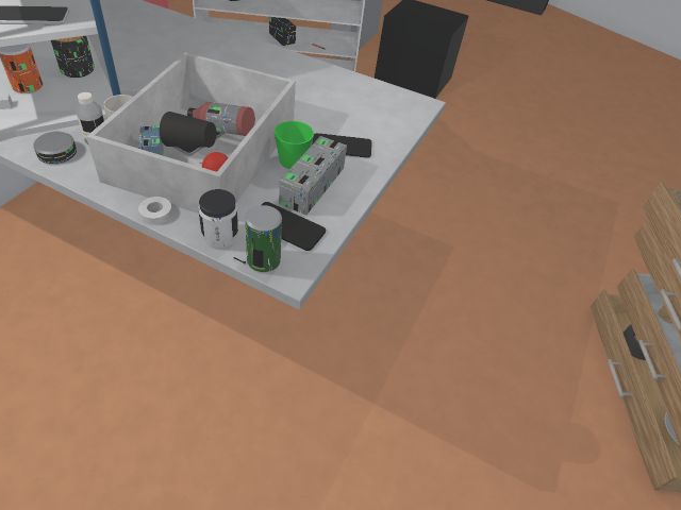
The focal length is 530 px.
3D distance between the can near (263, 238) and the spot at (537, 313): 4.2 ft.
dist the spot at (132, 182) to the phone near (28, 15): 1.4 ft.
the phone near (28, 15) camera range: 3.7 ft.
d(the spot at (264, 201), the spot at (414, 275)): 3.0 ft.
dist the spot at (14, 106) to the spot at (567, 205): 6.7 ft.
